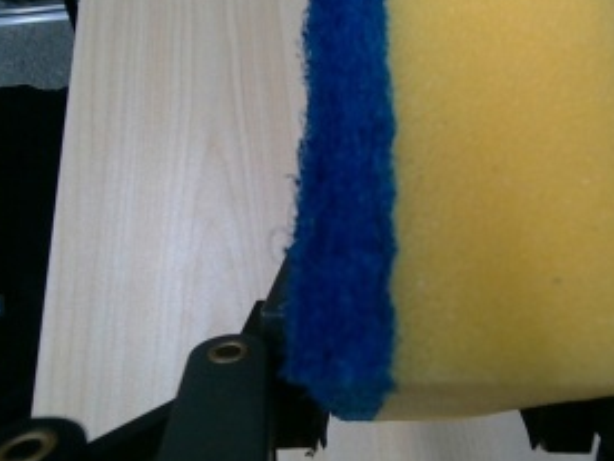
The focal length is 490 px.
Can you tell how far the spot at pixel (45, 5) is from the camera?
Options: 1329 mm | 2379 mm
1329 mm
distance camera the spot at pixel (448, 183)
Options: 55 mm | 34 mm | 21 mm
55 mm
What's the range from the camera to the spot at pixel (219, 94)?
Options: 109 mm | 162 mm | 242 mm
242 mm
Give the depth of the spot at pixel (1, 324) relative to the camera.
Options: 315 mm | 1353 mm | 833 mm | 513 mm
315 mm
